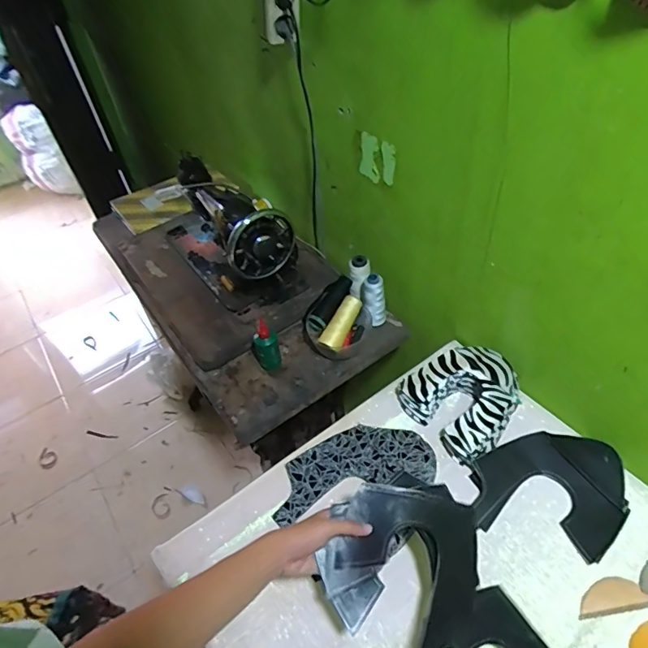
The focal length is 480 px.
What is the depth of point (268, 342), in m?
0.87
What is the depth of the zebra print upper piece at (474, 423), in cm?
78.3
